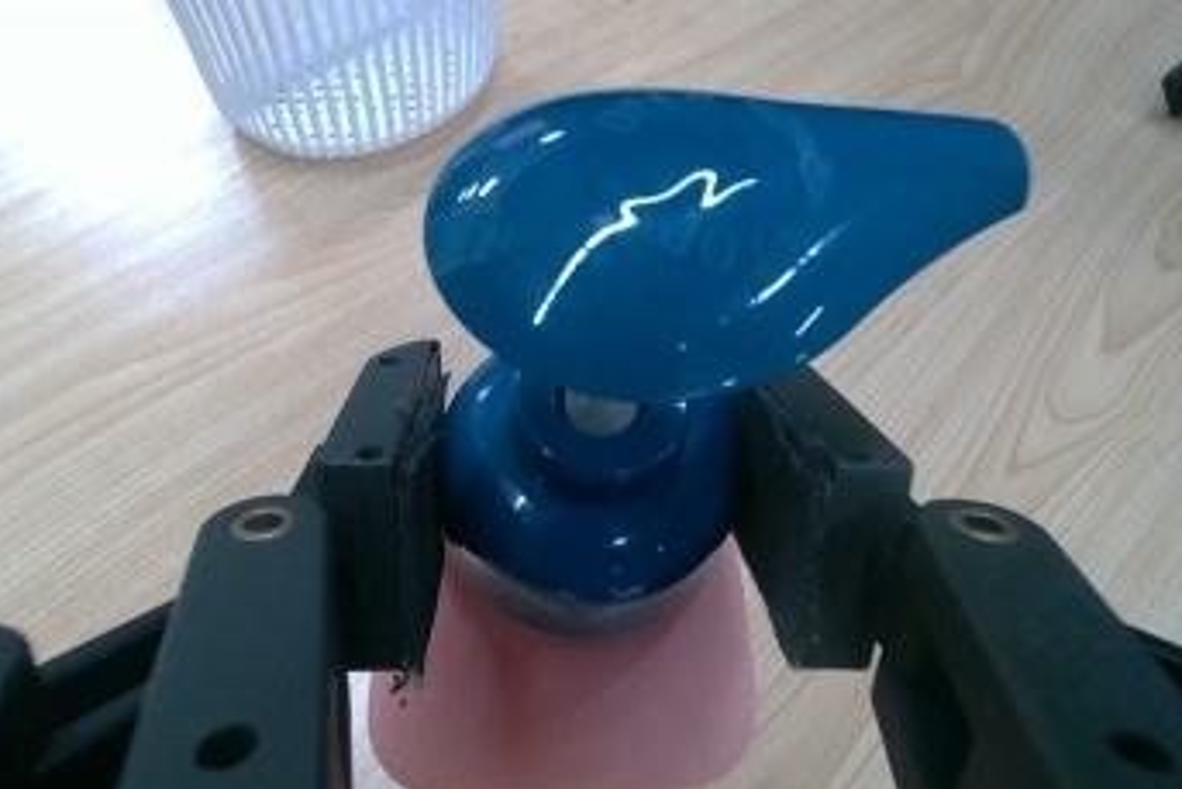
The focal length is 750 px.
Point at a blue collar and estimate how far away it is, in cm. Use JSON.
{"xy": [580, 501], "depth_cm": 9.1}
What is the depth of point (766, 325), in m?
0.063
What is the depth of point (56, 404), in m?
0.250
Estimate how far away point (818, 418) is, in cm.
8.7
